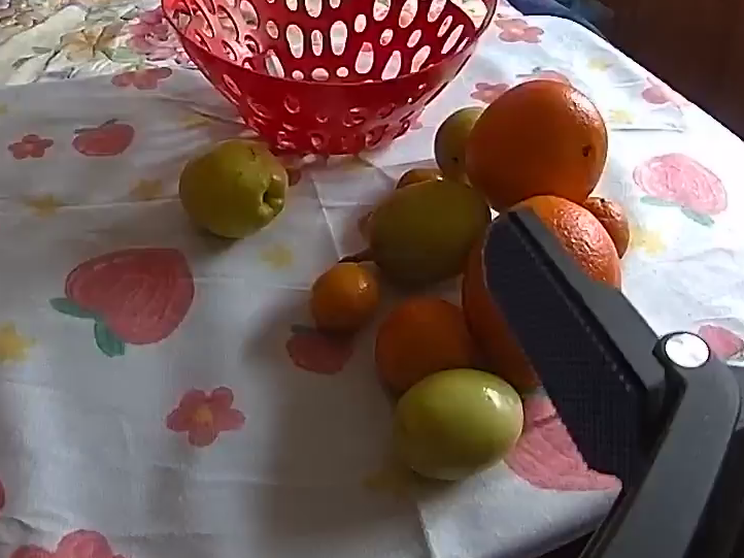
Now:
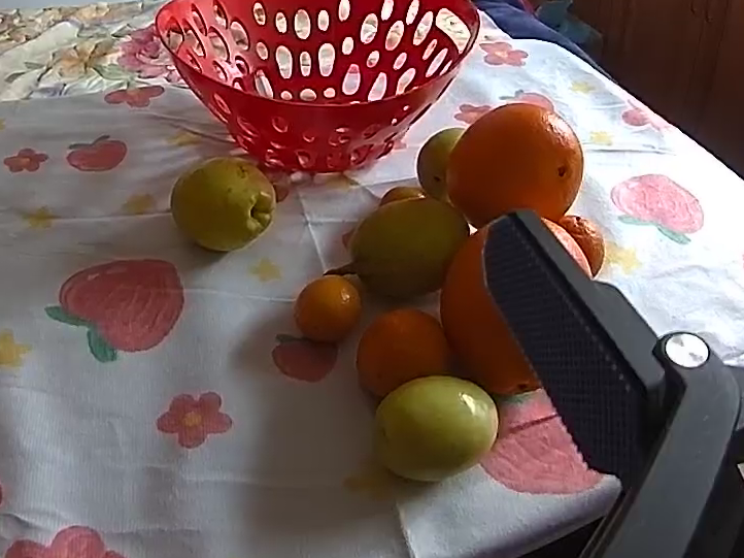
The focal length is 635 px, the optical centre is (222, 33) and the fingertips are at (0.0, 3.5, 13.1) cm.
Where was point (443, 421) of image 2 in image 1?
[465, 416]
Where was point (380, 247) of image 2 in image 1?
[398, 231]
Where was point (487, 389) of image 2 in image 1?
[512, 381]
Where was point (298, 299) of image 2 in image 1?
[313, 287]
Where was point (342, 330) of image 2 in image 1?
[359, 320]
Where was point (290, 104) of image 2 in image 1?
[301, 84]
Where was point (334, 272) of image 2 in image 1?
[350, 259]
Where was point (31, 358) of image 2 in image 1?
[35, 352]
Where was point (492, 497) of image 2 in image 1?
[516, 495]
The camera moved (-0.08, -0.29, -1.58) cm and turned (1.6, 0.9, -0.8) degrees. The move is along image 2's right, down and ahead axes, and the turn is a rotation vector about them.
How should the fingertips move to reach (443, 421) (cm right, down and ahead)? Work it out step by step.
In image 1: (465, 416)
Lens distortion: large, but it mostly cancels out here
With the camera's turn undone = (465, 416) rotated by (-1.6, -0.9, 0.8) degrees = (452, 442)
Shift in y = 442 − 421 = 21 px
Pixels from centre = 442 − 33 = 409 px
Depth = (focal length × move down − pixels from centre × move ahead) / shift = (635 × (-0.29) − 409 × (-1.58)) / 21 = (-184.15 − (-646.22)) / 21 = 462.07 / 21 = 22.0 cm
Right of the camera ≈ 9.3 cm
Down from the camera ≈ 16.4 cm
From the fingertips = (right, down, depth) − fingertips = (9.3, 16.4, 22.0) − (0.0, 3.5, 13.1) = (9.3, 12.9, 8.9) cm
Would closing now pinch that exact spot? no
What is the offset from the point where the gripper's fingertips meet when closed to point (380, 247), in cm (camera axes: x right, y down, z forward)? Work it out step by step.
In image 1: (398, 231)
Lens distortion: too large to triangulate
Depth ≈ 32.0 cm
Right of the camera ≈ 8.5 cm
Down from the camera ≈ 11.5 cm
From the fingertips = (right, down, depth) − fingertips = (8.5, 11.5, 32.0) − (0.0, 3.5, 13.1) = (8.5, 8.0, 18.9) cm
Would closing now pinch that exact spot? no
